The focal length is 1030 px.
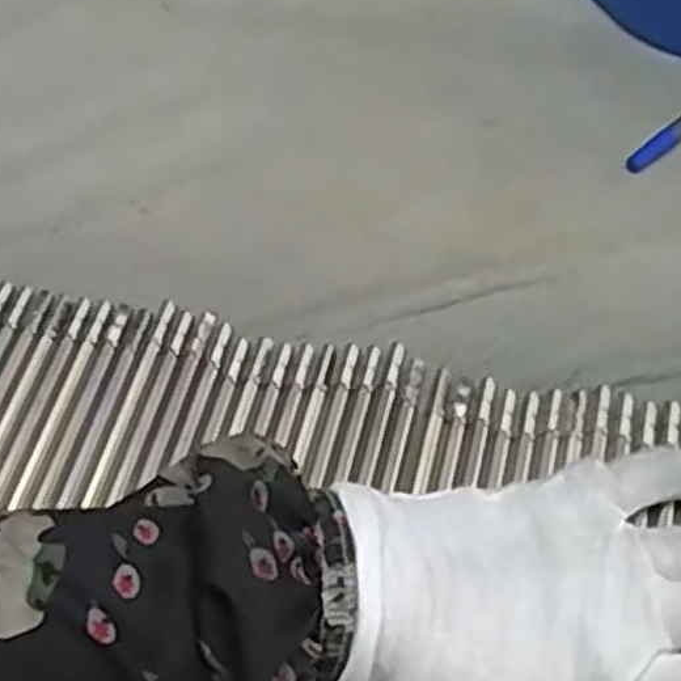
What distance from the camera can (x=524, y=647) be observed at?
0.264 meters

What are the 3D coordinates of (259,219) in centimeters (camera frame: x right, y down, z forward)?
(-3.3, -4.7, 42.9)

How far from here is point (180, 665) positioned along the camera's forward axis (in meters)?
0.238

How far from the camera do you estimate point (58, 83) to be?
0.471 metres

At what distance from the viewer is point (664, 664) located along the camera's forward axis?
0.274 m

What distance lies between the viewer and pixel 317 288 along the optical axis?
39.8cm

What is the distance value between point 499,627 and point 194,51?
324 millimetres

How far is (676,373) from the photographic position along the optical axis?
366 mm

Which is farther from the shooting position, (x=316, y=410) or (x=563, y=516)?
(x=316, y=410)

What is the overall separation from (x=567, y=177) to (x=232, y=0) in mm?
188

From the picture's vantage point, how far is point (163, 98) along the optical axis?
0.475 metres

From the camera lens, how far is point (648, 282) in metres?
0.392

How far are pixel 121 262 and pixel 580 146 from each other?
0.632 ft

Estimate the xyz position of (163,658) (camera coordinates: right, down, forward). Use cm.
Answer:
(-4.2, 7.6, 23.6)

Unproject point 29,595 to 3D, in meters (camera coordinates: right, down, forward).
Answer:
(-0.072, 0.059, 0.231)

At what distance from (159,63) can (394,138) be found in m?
0.114

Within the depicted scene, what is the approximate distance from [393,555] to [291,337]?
0.434 feet

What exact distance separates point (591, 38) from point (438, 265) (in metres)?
0.153

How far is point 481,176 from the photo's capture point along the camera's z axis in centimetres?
43.2
